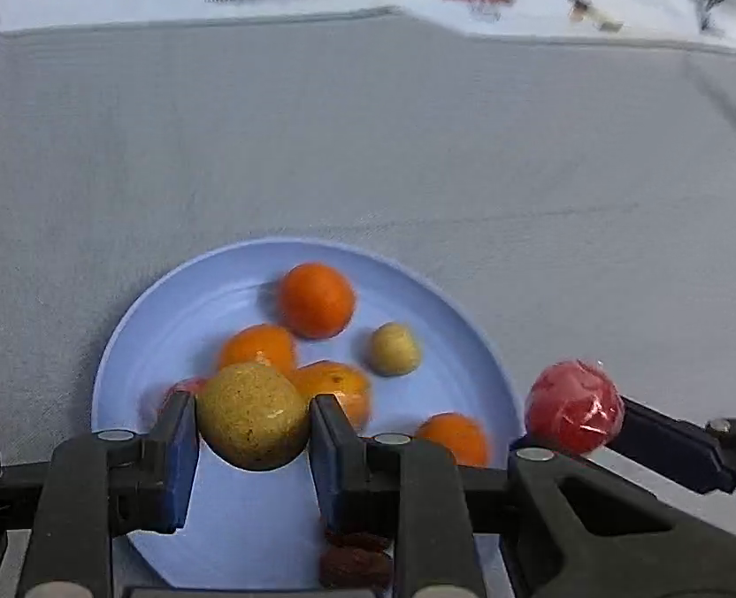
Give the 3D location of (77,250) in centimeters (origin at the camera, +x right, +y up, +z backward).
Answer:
(-14.8, 2.4, -31.3)

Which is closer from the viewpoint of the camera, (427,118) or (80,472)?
(80,472)

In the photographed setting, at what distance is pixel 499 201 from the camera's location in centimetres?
43.4

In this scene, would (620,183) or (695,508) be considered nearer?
(695,508)

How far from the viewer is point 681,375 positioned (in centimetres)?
39.1

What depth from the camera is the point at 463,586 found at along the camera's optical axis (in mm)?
68

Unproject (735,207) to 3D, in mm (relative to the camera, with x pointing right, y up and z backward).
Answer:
(335, 74, -523)

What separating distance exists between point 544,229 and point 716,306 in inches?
5.95

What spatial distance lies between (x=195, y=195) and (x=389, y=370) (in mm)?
151

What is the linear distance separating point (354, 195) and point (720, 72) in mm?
530

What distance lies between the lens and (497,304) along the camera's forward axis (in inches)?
15.05

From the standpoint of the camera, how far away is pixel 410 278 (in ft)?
1.121

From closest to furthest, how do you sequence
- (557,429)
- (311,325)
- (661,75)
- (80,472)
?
(80,472) → (557,429) → (311,325) → (661,75)

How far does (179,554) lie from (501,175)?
32.6cm

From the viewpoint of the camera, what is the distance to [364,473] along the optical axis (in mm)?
103

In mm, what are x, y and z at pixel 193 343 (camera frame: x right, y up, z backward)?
(-81, -21, -298)

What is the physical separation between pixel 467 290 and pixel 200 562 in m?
0.214

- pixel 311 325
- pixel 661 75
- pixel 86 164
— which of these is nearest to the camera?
pixel 311 325

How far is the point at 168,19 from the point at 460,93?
233 millimetres

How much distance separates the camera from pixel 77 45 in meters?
0.412

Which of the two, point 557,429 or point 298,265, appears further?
point 298,265

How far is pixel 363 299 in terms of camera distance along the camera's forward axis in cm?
34.1

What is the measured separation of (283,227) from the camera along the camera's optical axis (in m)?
0.370
